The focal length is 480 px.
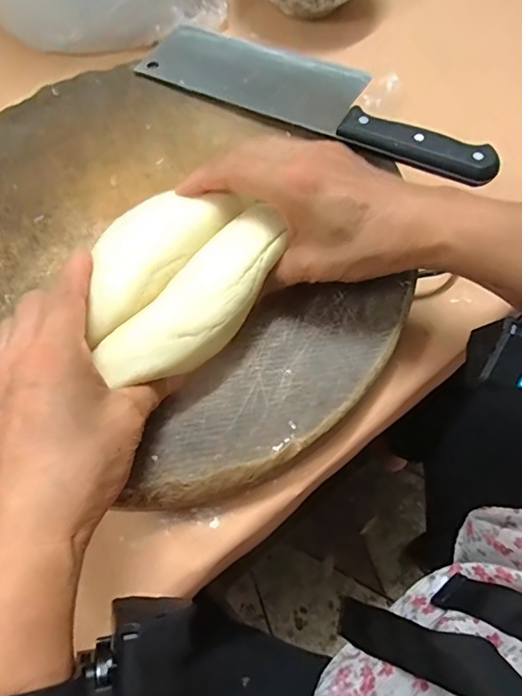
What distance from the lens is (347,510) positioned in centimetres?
97.0

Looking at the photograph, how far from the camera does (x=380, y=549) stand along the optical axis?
93.2cm

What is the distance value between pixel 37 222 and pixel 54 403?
0.643 feet

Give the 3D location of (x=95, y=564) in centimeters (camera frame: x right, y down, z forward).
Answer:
(-9.7, 12.7, 28.4)

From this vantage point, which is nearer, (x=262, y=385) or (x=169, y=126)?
(x=262, y=385)

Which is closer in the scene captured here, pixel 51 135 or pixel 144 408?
pixel 144 408

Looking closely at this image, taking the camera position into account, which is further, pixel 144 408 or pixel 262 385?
pixel 262 385

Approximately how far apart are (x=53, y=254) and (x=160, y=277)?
0.371 ft

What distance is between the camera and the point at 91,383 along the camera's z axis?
219 millimetres

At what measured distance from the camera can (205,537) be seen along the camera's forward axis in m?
0.290

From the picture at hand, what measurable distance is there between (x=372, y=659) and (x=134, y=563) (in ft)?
0.607

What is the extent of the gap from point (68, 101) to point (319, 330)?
28.6 cm

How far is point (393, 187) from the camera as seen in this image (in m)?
0.250

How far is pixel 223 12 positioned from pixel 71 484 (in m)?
0.475

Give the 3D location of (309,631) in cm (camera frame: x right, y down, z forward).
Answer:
(8.8, 51.7, 88.0)

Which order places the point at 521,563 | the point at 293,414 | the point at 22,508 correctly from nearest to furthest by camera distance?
the point at 22,508
the point at 293,414
the point at 521,563

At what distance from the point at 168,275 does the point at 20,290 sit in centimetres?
12.1

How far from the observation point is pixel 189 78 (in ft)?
1.282

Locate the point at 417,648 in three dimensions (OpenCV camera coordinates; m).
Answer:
(0.092, 0.178, 0.285)

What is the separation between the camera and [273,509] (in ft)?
0.976

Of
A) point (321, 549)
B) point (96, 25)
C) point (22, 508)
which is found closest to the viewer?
point (22, 508)

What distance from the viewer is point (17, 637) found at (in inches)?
6.82

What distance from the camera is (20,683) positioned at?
6.74 inches
